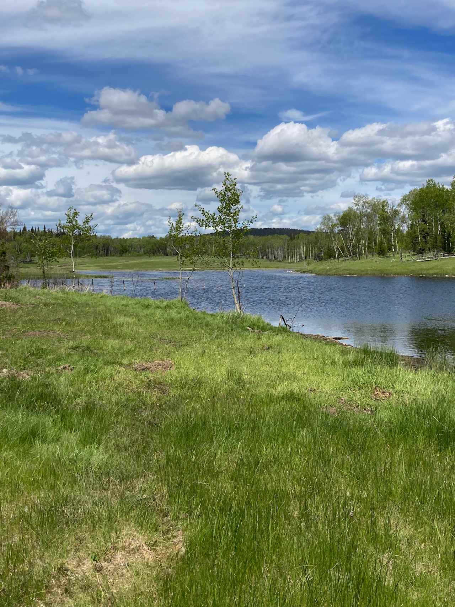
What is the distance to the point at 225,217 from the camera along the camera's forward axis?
111ft

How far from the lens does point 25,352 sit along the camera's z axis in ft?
47.5

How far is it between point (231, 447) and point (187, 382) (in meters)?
5.27

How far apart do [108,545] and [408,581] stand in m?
2.51

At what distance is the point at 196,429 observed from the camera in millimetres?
7145

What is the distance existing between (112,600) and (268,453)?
3095 mm

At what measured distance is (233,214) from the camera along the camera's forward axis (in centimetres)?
3384

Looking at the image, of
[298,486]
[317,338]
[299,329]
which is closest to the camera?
[298,486]

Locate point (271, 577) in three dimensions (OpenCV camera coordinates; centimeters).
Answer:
(35, 215, 354)

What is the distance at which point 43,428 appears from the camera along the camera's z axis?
23.0ft

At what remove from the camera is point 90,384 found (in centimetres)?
1113

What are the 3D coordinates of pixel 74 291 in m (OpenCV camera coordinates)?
(-13.01, -1.00, 38.44)

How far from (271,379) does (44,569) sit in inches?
366

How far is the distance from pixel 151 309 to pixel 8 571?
83.3ft

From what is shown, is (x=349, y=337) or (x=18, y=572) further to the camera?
(x=349, y=337)

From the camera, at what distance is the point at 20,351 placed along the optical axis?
14.4 m

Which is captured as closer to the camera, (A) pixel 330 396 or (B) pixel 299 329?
(A) pixel 330 396

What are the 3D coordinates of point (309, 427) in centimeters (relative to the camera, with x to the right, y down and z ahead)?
(135, 204, 743)

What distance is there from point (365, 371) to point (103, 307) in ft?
63.4

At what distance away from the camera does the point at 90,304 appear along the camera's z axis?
29672 millimetres

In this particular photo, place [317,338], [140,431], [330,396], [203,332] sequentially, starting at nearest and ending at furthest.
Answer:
1. [140,431]
2. [330,396]
3. [203,332]
4. [317,338]

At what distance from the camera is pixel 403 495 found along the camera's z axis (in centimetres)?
505
